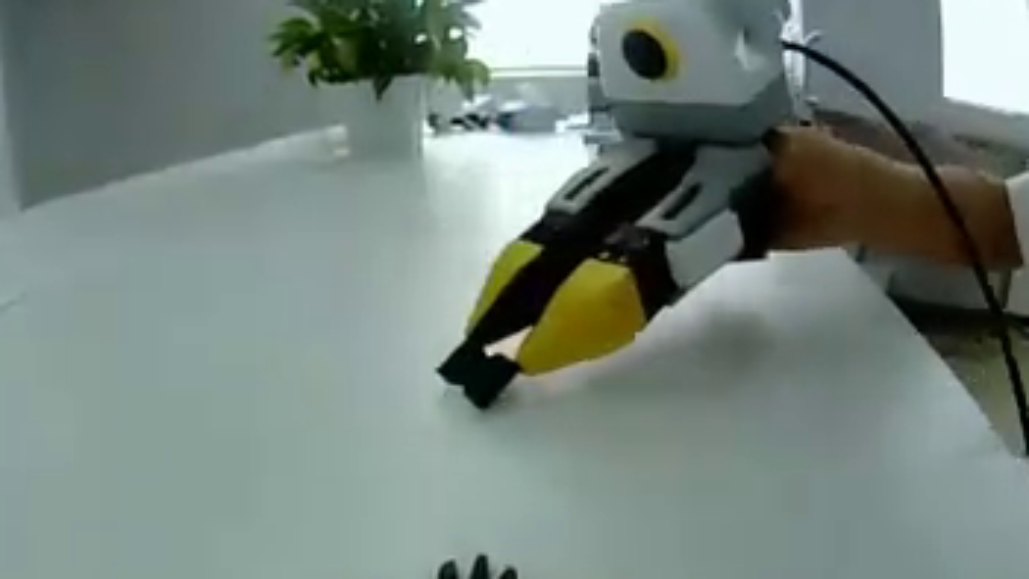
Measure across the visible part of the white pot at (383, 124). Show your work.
Physical span ≈ 13.3 cm
Opposite edges: (342, 117), (424, 117)
Span in the image = 424 - 342 = 82 px
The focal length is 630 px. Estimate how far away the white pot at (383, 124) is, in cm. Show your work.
Distance from the camera = focal length * physical span / span in the image = 630 * 13.3 / 82 = 102.2 cm
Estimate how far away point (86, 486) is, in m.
0.181
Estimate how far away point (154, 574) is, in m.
0.144
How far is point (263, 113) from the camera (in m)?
2.541
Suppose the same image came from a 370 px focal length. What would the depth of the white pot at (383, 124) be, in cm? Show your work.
Distance from the camera = focal length * physical span / span in the image = 370 * 13.3 / 82 = 60.0 cm
